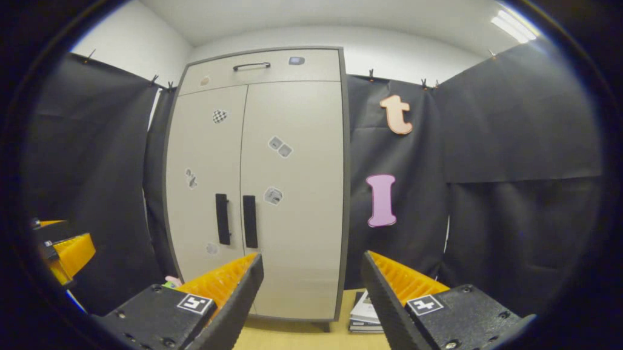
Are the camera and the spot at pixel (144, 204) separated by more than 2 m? no
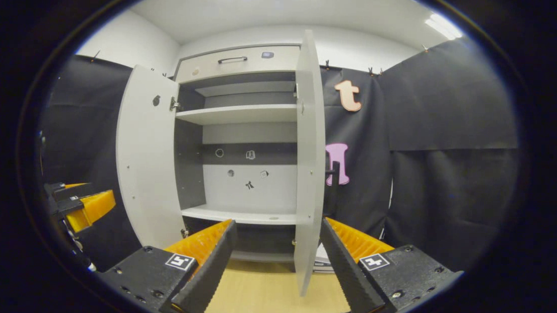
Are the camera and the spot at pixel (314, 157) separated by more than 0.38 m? no
